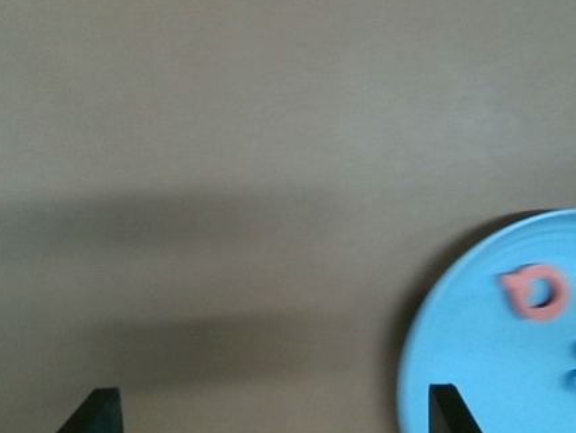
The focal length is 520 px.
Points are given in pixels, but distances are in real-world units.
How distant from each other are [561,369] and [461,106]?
162 millimetres

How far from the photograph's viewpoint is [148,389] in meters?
0.30

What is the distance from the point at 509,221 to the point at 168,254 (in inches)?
7.72

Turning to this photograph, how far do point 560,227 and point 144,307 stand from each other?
0.24 metres

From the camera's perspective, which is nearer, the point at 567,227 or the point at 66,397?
the point at 567,227

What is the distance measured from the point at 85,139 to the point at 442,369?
237 millimetres

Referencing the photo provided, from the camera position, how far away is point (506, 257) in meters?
0.28

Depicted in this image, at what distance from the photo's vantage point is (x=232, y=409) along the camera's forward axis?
302 millimetres

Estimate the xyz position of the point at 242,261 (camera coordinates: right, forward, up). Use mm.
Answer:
(-25, 296, -25)

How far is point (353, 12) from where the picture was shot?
287 millimetres

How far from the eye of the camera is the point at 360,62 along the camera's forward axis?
28.9 centimetres

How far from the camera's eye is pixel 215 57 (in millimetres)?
288

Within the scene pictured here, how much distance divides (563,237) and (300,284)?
15.0cm

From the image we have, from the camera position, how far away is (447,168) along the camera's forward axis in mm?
293

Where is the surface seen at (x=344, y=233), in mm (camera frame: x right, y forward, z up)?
(32, 295, -9)

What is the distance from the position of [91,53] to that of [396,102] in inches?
6.76

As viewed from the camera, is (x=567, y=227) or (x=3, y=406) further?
(x=3, y=406)

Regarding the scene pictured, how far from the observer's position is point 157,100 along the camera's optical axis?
11.40 inches

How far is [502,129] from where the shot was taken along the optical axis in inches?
11.48

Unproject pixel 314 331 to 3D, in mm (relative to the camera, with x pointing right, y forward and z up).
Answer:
(16, 298, -66)
